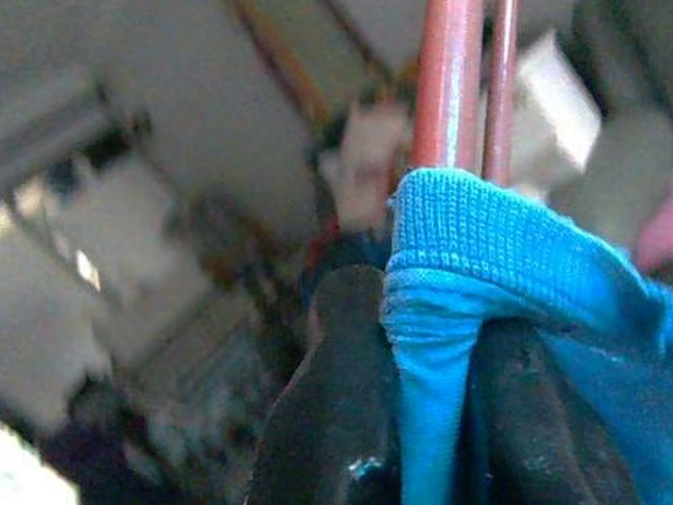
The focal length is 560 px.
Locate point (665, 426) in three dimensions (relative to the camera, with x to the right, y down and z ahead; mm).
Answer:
(52, 27, 83)

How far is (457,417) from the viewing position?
6.7 cm

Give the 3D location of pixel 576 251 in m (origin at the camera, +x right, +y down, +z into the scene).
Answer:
(0.033, 0.000, 0.075)

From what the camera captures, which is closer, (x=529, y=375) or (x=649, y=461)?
(x=529, y=375)

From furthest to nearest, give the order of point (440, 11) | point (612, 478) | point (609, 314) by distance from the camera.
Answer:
1. point (440, 11)
2. point (609, 314)
3. point (612, 478)

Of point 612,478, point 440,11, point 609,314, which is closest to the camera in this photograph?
point 612,478

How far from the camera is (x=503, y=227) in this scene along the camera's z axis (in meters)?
0.071

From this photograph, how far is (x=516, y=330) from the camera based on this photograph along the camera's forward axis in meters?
0.069

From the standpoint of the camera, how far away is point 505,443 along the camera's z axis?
0.059 meters

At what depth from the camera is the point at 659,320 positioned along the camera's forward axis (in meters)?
0.077

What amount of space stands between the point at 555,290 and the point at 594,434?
2.1cm

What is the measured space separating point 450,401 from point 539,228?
26mm

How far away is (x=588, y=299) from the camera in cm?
7.6

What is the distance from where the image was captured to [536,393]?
0.061 meters

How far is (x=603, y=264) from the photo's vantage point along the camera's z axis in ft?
0.248

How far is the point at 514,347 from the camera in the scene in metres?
0.067

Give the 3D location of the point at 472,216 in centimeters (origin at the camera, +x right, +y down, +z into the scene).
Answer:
(1.7, -0.5, 7.0)

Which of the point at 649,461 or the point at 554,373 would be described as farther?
the point at 649,461

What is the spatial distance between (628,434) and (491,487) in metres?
0.037

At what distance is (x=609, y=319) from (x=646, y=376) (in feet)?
0.042
